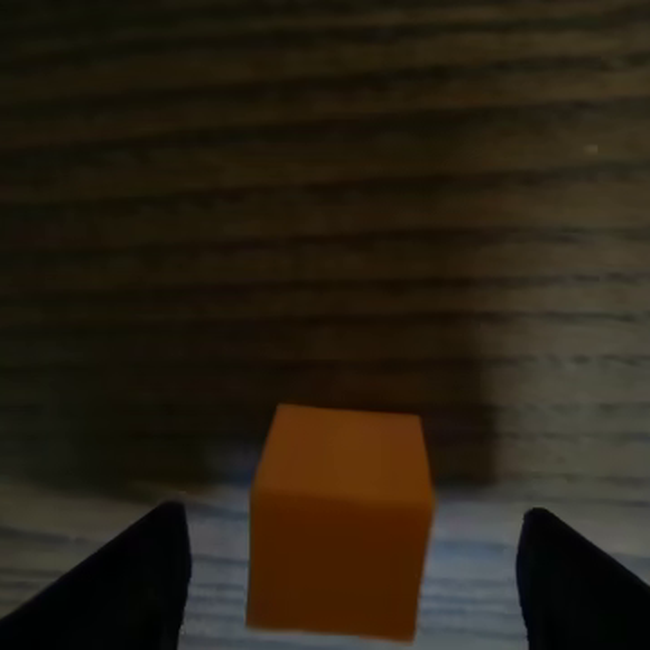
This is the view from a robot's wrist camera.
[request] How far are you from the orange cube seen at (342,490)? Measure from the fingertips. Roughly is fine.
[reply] 0.02 meters
